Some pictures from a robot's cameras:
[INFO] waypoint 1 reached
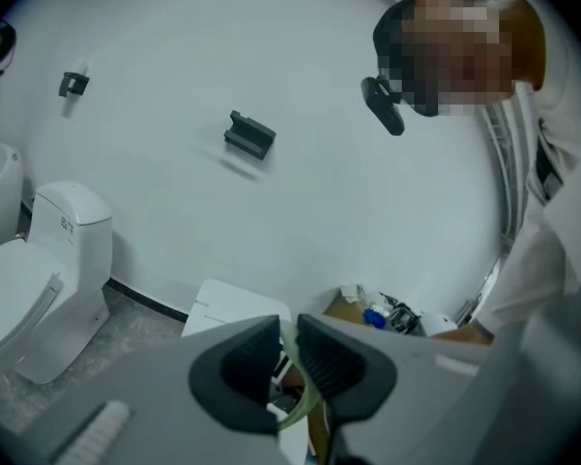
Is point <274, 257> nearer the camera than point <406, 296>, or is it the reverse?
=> point <274, 257>
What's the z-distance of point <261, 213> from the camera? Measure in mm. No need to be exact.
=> roughly 661mm
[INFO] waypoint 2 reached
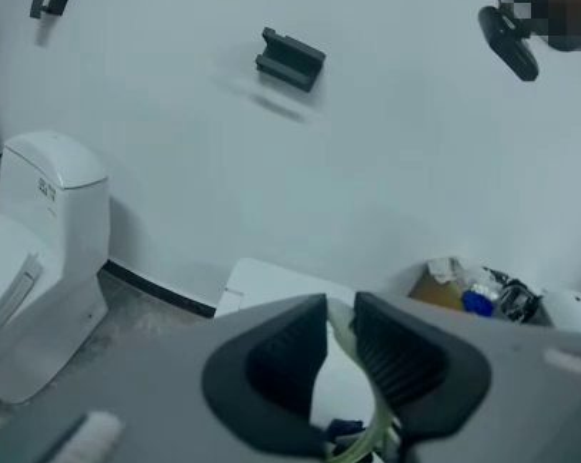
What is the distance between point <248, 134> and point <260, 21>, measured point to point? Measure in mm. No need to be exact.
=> roughly 343mm
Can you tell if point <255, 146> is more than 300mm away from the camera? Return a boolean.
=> true
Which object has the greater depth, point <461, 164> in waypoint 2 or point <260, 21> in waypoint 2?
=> point <461, 164> in waypoint 2
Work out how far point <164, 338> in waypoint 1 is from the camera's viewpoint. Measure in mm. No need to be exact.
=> roughly 638mm
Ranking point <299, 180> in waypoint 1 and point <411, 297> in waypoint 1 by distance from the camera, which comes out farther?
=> point <411, 297> in waypoint 1
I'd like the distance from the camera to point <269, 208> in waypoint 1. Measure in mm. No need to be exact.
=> roughly 661mm
